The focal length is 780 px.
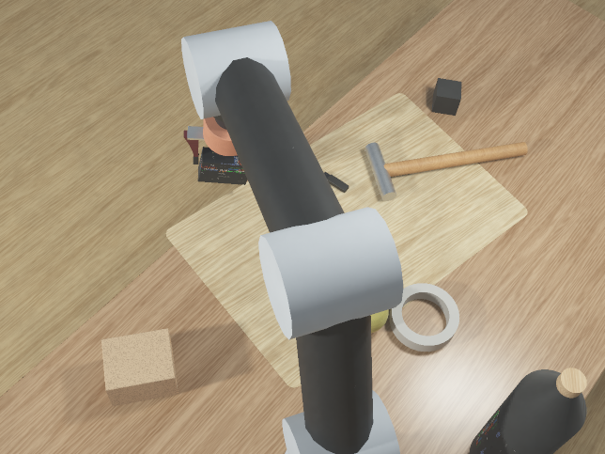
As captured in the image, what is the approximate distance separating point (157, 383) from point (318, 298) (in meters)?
0.45

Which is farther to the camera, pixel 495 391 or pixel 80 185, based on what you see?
pixel 80 185

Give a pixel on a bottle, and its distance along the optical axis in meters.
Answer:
[534,418], 0.898 meters

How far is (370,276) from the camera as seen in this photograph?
73.5cm

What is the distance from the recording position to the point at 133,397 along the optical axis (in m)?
1.12

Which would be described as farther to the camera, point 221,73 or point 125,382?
point 125,382

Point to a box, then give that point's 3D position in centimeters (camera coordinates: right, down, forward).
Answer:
(139, 367), at (-22.6, 19.5, 109.5)

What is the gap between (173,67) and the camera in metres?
2.40

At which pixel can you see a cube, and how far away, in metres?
[446, 97], 1.424 metres

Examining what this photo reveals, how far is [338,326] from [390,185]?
0.60 meters

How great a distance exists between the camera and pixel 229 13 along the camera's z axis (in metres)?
2.53

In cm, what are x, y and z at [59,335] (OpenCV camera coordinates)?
(-58.7, 26.2, 191.4)

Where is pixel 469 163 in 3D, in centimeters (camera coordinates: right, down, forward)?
(30.1, -11.5, 138.6)

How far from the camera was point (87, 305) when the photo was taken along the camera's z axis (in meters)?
1.96

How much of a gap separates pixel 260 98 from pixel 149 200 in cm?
128.2

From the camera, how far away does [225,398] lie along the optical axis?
1.15 meters

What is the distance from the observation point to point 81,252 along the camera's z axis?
2.04 meters

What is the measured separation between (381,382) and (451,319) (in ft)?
0.49

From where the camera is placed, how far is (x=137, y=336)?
3.670 ft

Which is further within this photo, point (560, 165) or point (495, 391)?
point (560, 165)
